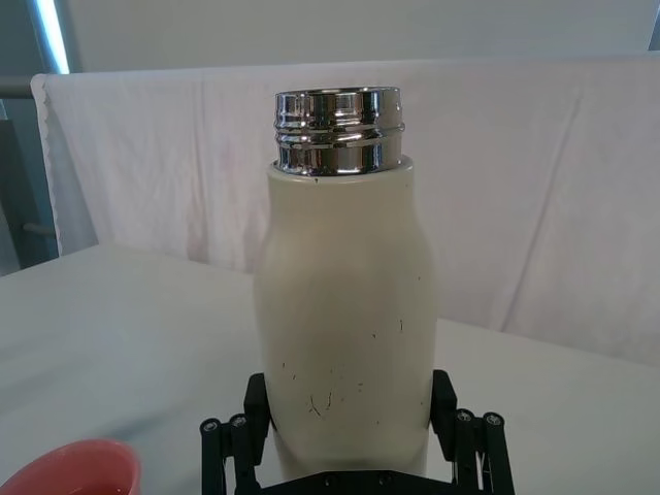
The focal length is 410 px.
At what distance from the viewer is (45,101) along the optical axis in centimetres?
78.6

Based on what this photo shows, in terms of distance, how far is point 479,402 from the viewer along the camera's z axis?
1.223 ft

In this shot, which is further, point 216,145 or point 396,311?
point 216,145

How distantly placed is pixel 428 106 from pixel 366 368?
1.418 ft

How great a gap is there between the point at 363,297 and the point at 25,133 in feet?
3.92

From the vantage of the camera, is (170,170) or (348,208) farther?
(170,170)

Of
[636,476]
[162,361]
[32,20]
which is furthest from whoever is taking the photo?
[32,20]

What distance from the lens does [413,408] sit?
0.15 m

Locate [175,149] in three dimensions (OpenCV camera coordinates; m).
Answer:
(-0.270, -0.180, 0.694)

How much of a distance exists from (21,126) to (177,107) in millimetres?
604

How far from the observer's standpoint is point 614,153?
0.42m

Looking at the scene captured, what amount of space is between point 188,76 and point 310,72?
221 mm

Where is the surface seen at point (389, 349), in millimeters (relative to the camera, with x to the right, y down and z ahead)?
(18, 31, 131)

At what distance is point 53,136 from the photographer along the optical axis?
80.7 cm

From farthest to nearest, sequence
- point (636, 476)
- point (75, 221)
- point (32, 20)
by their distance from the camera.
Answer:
point (32, 20) → point (75, 221) → point (636, 476)

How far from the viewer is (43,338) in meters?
0.46

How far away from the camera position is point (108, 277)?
624 millimetres

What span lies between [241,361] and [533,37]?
1.900 ft

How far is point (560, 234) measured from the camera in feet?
1.53

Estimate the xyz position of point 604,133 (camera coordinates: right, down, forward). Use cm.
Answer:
(28.3, -12.6, 41.9)

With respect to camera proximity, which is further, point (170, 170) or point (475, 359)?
point (170, 170)

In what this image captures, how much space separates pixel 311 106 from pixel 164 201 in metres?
0.71

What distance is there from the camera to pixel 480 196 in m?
0.49
